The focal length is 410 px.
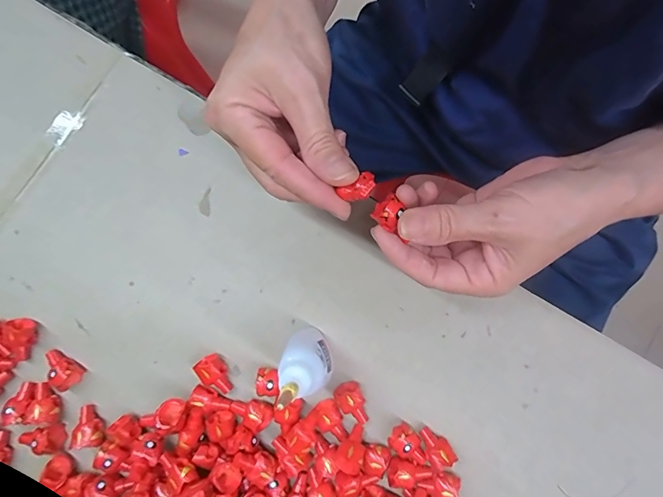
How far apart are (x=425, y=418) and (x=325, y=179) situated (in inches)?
6.39

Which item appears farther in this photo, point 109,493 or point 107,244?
point 107,244

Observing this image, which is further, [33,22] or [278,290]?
[33,22]

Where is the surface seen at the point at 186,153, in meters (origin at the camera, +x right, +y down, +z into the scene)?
(-0.098, -0.066, 0.293)

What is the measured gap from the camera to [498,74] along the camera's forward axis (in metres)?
0.30

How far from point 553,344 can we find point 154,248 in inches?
10.66

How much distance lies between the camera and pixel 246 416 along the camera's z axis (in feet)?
0.85

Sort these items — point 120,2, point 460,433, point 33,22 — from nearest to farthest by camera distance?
point 460,433
point 33,22
point 120,2

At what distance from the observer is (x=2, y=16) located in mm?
496

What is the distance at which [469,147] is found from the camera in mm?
382

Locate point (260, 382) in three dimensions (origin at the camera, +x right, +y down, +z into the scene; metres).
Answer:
(-0.043, 0.083, 0.257)

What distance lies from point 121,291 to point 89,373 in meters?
0.06

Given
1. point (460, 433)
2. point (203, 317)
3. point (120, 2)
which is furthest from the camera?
point (120, 2)

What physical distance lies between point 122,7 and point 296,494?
2.174 feet

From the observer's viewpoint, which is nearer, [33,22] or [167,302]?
[167,302]

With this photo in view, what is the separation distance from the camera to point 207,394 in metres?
0.26

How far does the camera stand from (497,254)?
8.44 inches

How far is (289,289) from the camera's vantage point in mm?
273

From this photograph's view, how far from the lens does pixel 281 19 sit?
0.20 meters

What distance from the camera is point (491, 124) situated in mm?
346

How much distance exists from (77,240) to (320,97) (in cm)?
20.2

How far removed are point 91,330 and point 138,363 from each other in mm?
39

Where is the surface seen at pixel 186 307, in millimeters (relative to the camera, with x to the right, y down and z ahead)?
(-93, 39, 280)
